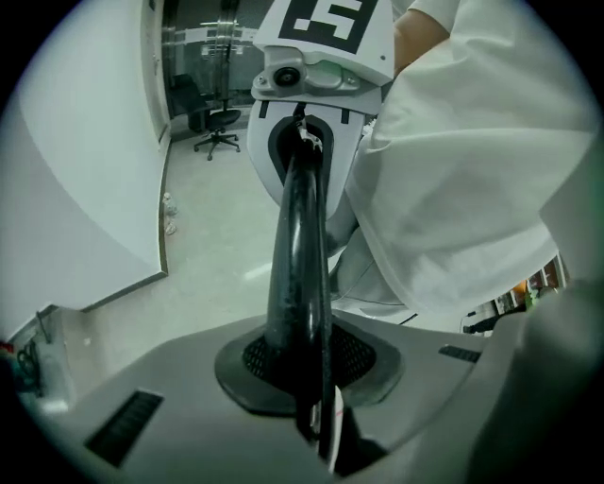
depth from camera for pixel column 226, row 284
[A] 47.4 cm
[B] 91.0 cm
[B] 91.0 cm
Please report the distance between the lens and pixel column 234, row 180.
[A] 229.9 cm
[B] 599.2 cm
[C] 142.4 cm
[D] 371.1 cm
[C] 142.4 cm
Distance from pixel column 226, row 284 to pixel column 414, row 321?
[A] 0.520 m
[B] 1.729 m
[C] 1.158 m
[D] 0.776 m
[B] 1.729 m
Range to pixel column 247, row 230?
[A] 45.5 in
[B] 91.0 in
[A] 45.5 in
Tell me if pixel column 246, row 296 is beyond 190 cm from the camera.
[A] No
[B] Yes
[A] No
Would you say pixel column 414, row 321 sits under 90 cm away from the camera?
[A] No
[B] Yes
[A] No
